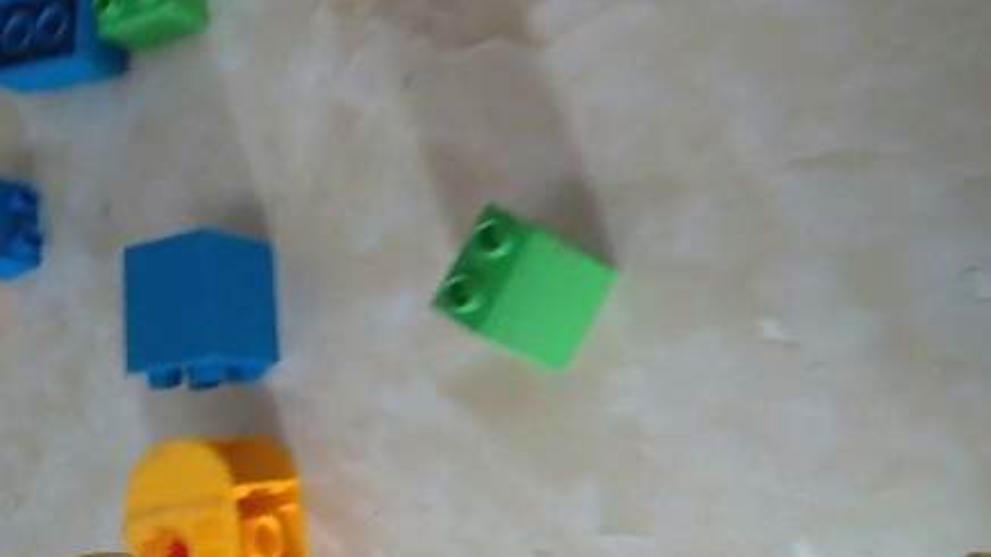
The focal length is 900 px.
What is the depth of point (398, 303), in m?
0.27
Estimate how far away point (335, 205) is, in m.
0.28
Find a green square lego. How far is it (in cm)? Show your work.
Position in the image: (523, 287)
Edges: (495, 343), (554, 237)
Apparent size = sqrt((554 - 495)^2 + (343 - 237)^2) = 121 px
Physical size ≈ 3.0 cm
Depth = focal length * physical size / apparent size = 900 * 3.0 / 121 = 22.3 cm
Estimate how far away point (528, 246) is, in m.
0.22
